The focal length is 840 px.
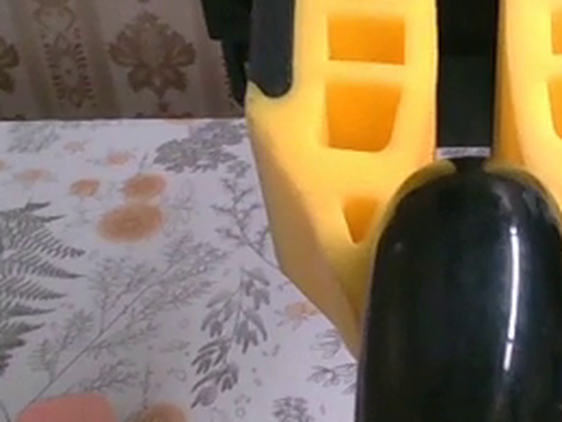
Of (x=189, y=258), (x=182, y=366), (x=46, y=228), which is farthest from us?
(x=46, y=228)

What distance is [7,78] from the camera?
737mm

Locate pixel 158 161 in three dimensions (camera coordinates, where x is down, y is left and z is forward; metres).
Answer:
(-0.034, 0.084, 0.619)

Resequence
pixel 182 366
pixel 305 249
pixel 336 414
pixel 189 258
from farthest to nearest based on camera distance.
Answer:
pixel 189 258 > pixel 182 366 > pixel 336 414 > pixel 305 249

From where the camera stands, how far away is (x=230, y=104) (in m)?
0.731

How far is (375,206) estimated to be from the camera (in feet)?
0.351

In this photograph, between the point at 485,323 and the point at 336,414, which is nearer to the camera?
the point at 485,323

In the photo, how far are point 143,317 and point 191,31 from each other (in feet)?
0.956

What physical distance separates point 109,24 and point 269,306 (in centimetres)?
32.1

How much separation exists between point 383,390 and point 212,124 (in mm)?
583

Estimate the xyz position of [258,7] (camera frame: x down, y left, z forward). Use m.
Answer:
(-0.028, 0.003, 0.122)

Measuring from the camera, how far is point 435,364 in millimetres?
78

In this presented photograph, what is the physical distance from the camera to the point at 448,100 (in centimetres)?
17.1

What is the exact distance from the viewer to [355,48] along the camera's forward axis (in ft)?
0.399

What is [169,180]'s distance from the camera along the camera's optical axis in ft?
1.958

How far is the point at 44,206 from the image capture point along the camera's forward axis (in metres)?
0.582

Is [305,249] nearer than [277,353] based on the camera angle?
Yes

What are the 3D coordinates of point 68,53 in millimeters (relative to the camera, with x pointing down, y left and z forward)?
(-125, 167, 718)

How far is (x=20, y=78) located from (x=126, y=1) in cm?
11.8

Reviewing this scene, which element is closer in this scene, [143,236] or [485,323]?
[485,323]

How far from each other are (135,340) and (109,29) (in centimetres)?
31.9

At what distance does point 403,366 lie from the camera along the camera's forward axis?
0.080m
